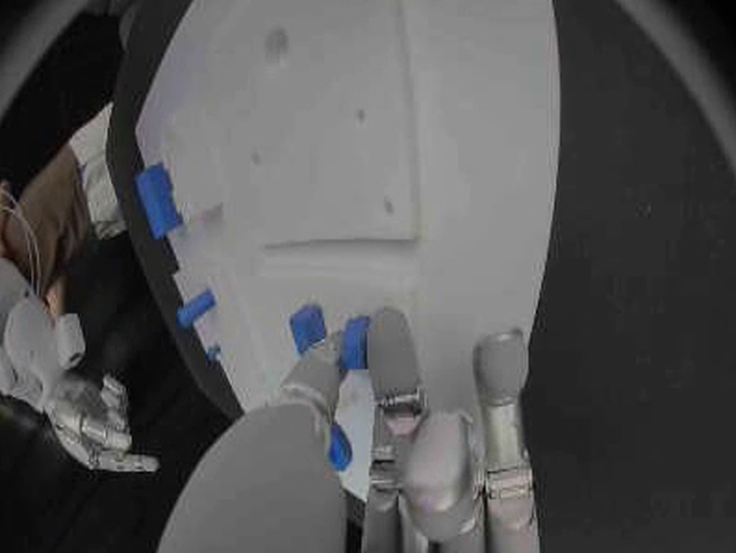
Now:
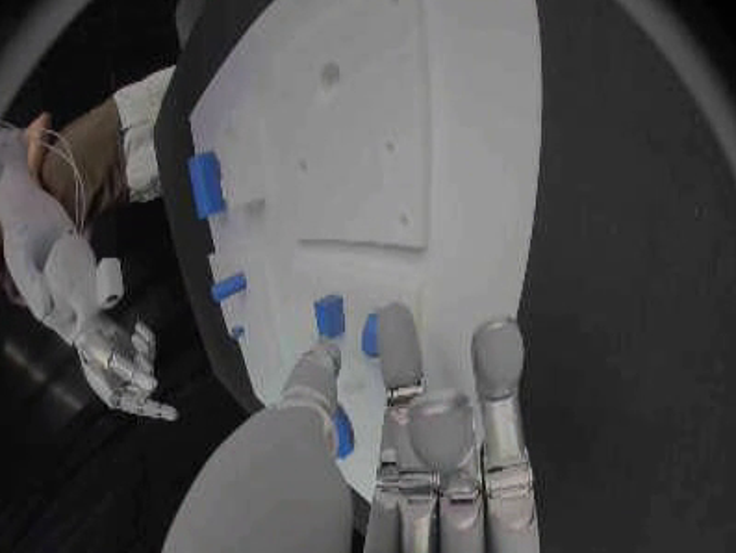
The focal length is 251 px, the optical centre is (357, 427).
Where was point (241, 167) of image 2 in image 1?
[192, 176]
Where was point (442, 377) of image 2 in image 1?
[440, 381]
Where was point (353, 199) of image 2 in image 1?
[322, 190]
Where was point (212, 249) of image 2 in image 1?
[176, 268]
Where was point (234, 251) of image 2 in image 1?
[198, 267]
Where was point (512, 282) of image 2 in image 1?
[525, 272]
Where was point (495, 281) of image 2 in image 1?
[505, 271]
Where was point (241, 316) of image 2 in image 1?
[216, 335]
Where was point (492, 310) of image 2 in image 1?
[502, 306]
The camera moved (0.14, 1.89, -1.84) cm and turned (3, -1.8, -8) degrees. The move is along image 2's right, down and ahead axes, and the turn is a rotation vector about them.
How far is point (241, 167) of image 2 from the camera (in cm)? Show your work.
Same point in image 1: (192, 176)
Lens distortion: too large to triangulate
Depth: about 16.2 cm
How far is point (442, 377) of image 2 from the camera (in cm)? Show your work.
Same point in image 1: (440, 381)
Lens distortion: too large to triangulate
Depth: about 14.6 cm
